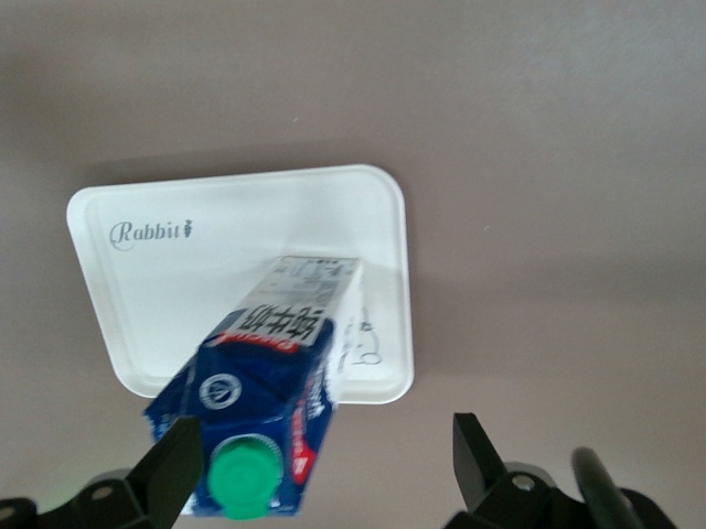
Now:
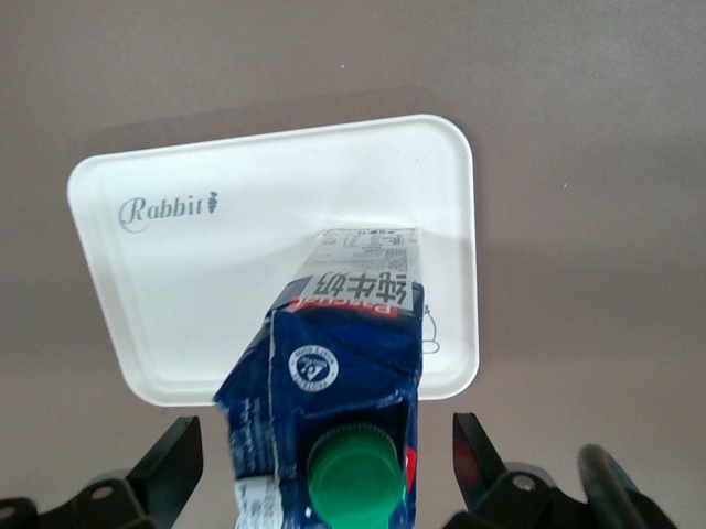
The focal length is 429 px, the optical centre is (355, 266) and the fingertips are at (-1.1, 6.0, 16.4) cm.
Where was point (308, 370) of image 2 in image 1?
[216, 393]
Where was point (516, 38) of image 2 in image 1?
[442, 102]
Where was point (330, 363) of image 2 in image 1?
[235, 387]
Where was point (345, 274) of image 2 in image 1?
[274, 309]
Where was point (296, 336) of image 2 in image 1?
[211, 366]
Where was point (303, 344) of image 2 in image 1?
[217, 372]
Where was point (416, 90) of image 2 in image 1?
[357, 143]
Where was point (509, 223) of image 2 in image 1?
[438, 257]
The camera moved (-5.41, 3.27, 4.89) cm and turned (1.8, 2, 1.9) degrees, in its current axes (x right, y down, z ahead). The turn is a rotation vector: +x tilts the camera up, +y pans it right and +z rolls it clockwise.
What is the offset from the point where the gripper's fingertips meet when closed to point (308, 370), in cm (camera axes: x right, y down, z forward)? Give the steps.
Match in image 1: (216, 393)
Lens distortion: small
Corrected for the turn = (216, 393) rotated by (-1.8, -2, -1.9) degrees = (202, 414)
Disparity in x = 202 − 308 = -106 px
Pixels from centre = 202 − 355 = -153 px
Depth = (focal length × move right − pixels from centre × move ahead) ÷ disparity = (429 × (-5.41) − (-153) × 4.89) ÷ (-106) = (-2320.89 − (-748.17)) ÷ (-106) = -1572.72 ÷ (-106) = 14.8 cm
Right of the camera = (x − centre x) × depth ÷ focal length = (308 − 355) × 14.8 ÷ 429 = -1.6 cm
Down from the camera = (y − centre y) × depth ÷ focal length = (370 − 266) × 14.8 ÷ 429 = 3.6 cm
Offset = (right, down, depth) − fingertips = (-1.6, 3.6, 14.8) − (-1.1, 6.0, 16.4) = (-0.5, -2.4, -1.6) cm
Would the fingertips close on that exact spot? no
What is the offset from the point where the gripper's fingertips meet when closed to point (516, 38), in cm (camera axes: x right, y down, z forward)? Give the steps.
Match in image 1: (442, 102)
Lens distortion: small
Corrected for the turn = (442, 102) rotated by (-1.8, -2, -1.9) degrees = (420, 116)
Disparity in x = 420 − 516 = -96 px
Pixels from centre = 420 − 355 = 65 px
Depth = (focal length × move right − pixels from centre × move ahead) ÷ disparity = (429 × (-5.41) − 65 × 4.89) ÷ (-96) = (-2320.89 − 317.85) ÷ (-96) = -2638.74 ÷ (-96) = 27.5 cm
Right of the camera ≈ 10.5 cm
Down from the camera ≈ -14.9 cm
Offset = (right, down, depth) − fingertips = (10.5, -14.9, 27.5) − (-1.1, 6.0, 16.4) = (11.6, -20.9, 11.1) cm
Would the fingertips close on that exact spot? no
